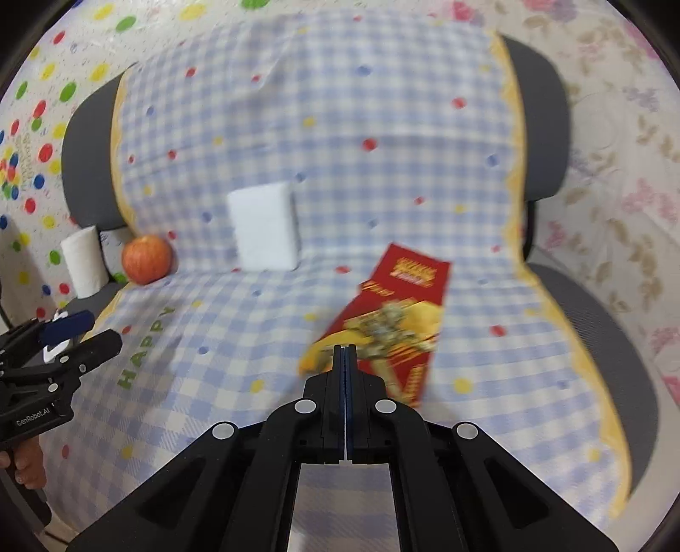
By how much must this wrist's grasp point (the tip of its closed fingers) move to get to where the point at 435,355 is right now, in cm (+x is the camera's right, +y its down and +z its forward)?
(7.2, 1.6, 6.5)

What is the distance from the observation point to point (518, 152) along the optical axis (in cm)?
24.9

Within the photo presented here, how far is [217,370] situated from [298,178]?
0.741 ft

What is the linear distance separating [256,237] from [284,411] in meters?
0.24

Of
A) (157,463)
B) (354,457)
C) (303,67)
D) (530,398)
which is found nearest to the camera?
(354,457)

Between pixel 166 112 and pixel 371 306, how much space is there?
346mm

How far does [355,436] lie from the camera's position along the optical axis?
67 millimetres

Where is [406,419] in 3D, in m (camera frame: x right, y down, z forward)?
(0.019, 0.038, 0.069)

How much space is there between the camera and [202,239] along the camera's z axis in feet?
1.04

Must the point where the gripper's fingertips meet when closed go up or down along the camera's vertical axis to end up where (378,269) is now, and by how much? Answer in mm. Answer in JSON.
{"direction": "up", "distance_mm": 57}

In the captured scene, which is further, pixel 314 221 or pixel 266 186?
pixel 314 221

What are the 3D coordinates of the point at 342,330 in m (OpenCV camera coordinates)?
(0.000, 0.033, 0.208)

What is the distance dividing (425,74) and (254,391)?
36.6 cm

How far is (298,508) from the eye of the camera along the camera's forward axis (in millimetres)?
103

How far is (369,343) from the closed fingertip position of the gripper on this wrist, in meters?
0.07

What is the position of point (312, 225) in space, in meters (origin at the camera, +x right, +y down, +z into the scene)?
(-0.038, -0.080, 0.318)

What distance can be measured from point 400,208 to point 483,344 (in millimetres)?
187

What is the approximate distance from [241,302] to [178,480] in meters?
0.22

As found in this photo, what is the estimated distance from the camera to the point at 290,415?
71mm

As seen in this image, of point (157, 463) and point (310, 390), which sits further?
point (157, 463)

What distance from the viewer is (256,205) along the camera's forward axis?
0.26 meters

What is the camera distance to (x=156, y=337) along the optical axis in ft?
0.69

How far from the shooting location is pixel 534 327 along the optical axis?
0.683 ft

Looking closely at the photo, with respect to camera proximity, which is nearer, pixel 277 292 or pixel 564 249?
pixel 277 292

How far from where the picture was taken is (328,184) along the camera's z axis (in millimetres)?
291

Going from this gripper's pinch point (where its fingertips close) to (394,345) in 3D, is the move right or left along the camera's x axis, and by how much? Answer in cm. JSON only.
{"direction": "right", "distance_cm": 3.9}

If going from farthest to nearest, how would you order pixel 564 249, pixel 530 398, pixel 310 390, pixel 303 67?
pixel 564 249, pixel 303 67, pixel 530 398, pixel 310 390
